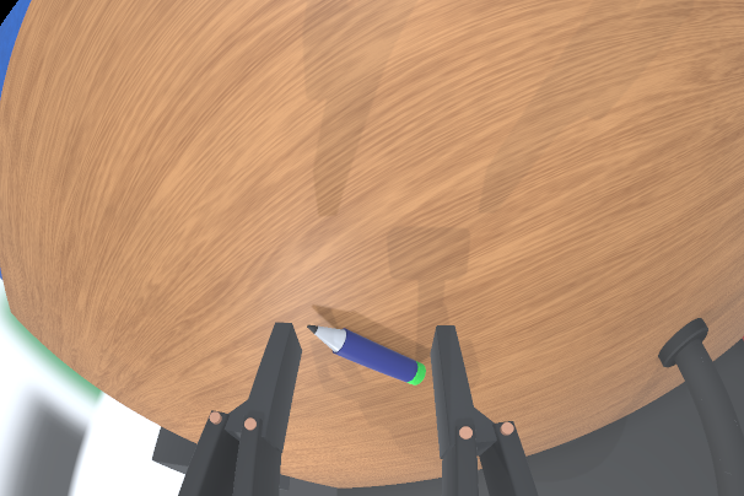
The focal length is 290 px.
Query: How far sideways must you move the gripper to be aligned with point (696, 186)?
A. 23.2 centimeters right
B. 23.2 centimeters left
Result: A
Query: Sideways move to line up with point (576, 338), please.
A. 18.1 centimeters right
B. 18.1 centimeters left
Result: A
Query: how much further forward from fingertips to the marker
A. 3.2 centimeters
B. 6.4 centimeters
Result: A
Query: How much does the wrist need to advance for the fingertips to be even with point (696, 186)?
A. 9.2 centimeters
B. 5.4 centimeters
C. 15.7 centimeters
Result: B
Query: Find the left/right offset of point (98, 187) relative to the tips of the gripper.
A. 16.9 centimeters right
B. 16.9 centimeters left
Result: B
